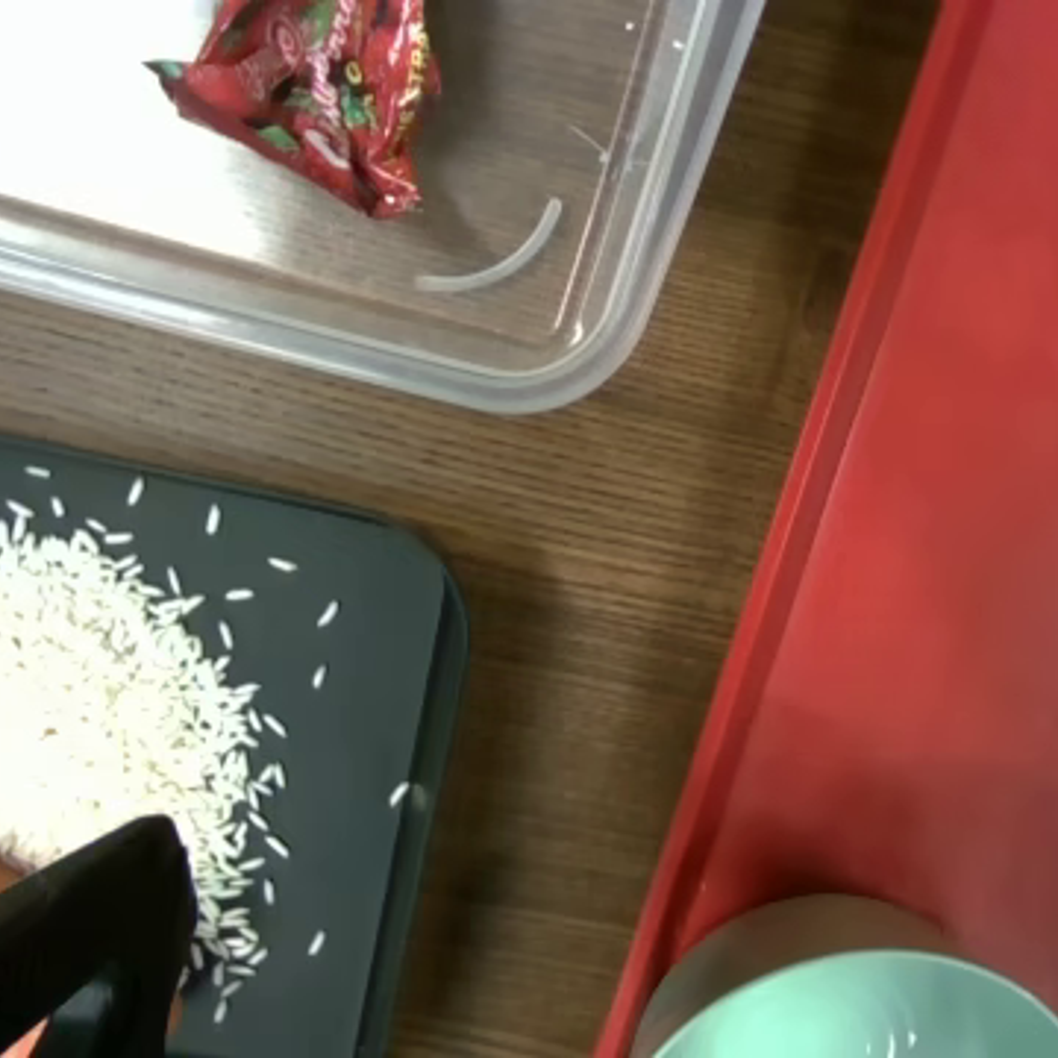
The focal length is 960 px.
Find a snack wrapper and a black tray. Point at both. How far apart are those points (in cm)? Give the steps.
Snack wrapper: at (263, 83), depth ≈ 18.2 cm
Black tray: at (368, 724), depth ≈ 23.5 cm
Gap in the image plane ≈ 13.4 cm
Depth gap = 23.5 - 18.2 = 5.3 cm
Straight-line distance = √(gap in the image plane² + depth gap²) = √(13.4² + 5.3²) = 14.4 cm
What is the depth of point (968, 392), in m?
0.236
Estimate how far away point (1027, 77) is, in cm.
22.5
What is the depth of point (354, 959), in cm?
24.3
